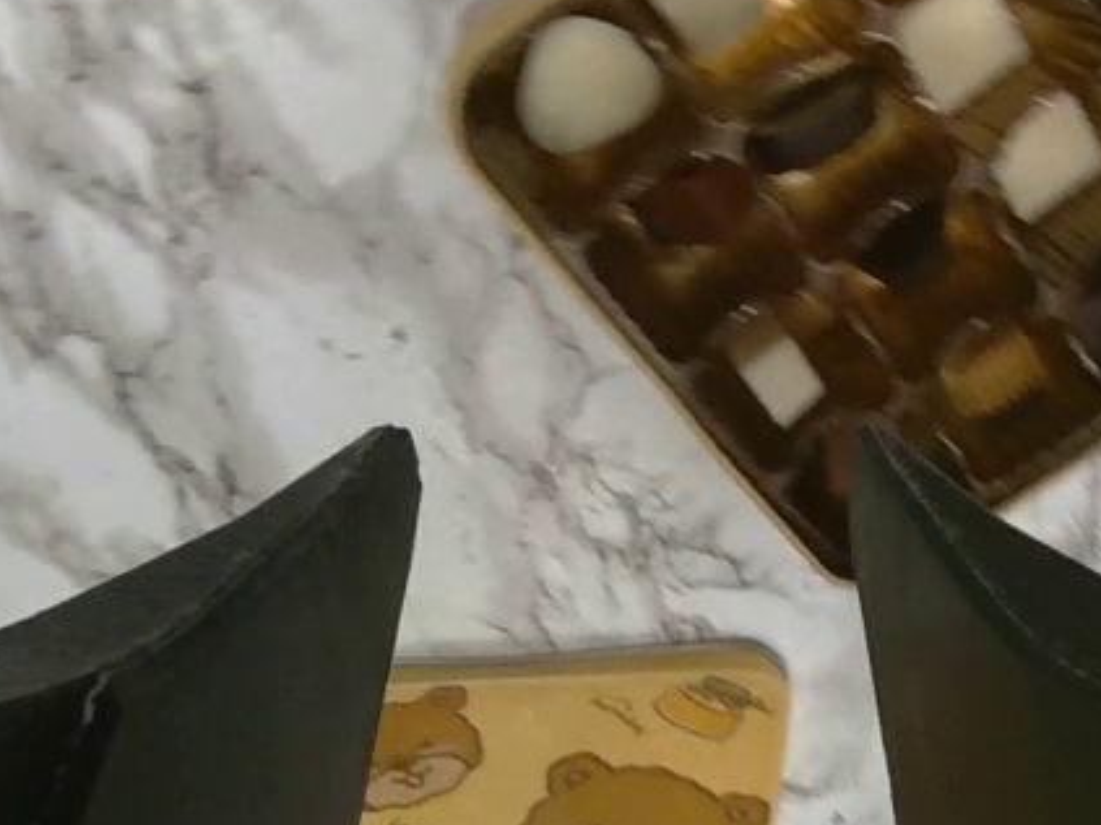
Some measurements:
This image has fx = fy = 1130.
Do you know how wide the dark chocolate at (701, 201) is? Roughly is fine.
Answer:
Something like 3 cm.
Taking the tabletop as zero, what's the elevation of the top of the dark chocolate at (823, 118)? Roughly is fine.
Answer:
Its top is 4 cm up.
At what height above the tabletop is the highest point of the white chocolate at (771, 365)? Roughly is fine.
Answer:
It reaches 4 cm.
